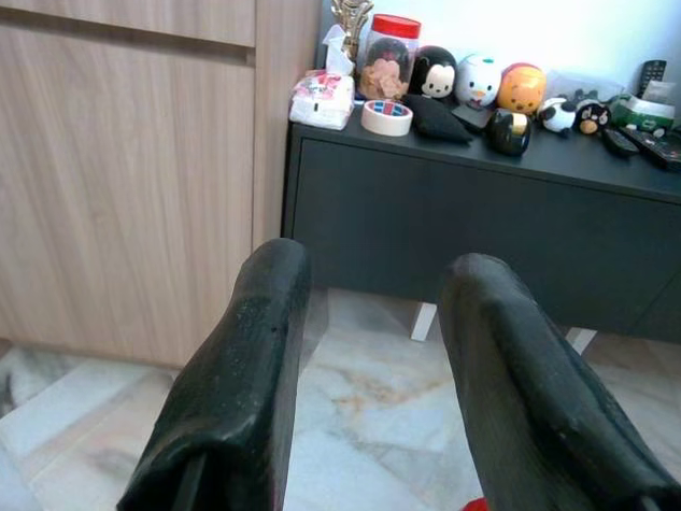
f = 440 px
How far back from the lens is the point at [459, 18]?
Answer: 99.5 cm
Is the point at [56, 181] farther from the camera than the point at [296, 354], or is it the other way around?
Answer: the point at [56, 181]
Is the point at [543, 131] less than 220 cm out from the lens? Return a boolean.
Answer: true
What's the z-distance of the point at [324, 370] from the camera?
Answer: 106.4 cm
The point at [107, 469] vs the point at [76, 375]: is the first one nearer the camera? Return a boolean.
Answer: true
